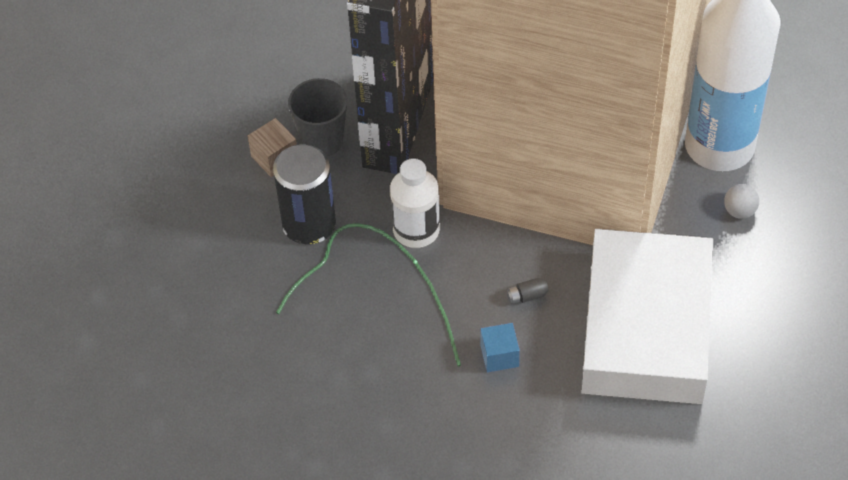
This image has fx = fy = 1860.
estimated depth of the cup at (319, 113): 2.3 meters
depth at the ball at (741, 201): 2.2 meters
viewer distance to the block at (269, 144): 2.3 meters
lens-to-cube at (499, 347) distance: 2.1 meters
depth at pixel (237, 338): 2.2 meters
